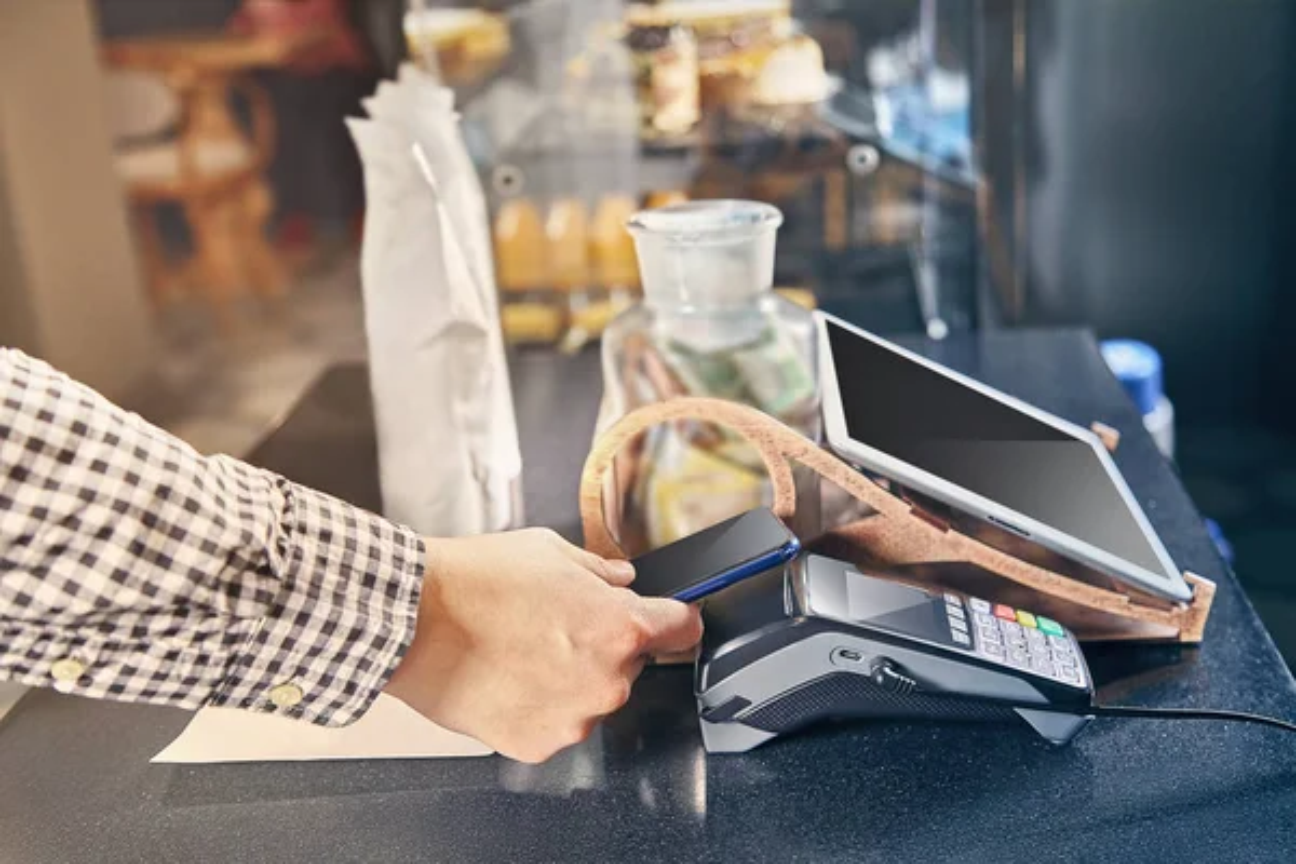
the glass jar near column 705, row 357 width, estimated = 11 cm
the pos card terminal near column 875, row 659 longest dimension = 17 cm
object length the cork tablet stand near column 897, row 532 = 30 cm
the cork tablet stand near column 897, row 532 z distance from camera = 104 cm
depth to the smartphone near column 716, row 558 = 101 cm
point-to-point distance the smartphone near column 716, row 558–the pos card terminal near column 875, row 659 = 9 cm
